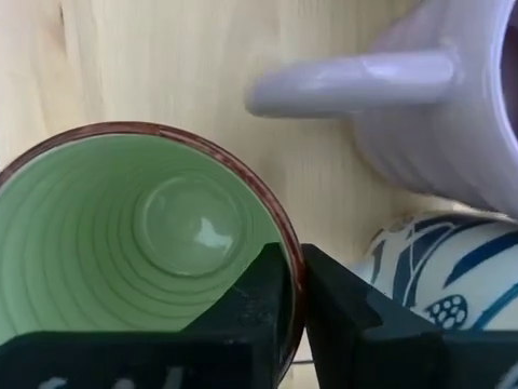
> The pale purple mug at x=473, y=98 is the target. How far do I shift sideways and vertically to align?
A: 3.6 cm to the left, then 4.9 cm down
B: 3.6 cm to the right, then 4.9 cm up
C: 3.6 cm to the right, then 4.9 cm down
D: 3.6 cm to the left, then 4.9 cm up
B
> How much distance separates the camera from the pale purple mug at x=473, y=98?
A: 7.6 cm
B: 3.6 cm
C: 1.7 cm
A
